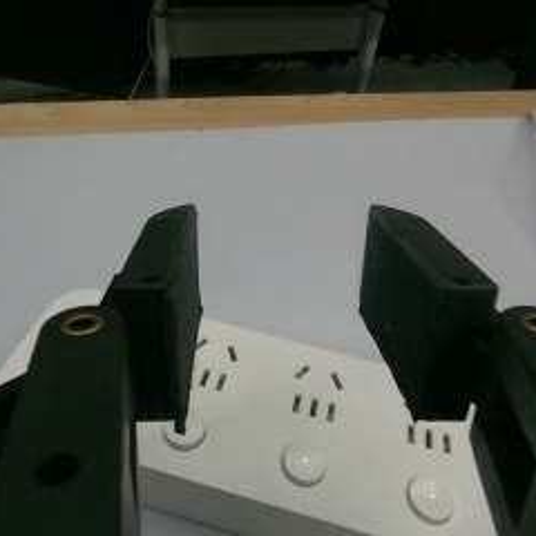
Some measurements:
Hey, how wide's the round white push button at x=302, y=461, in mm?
Measured across, the round white push button at x=302, y=461 comes to 15 mm.

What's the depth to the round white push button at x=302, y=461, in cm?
The camera sees the round white push button at x=302, y=461 at a depth of 16.6 cm.

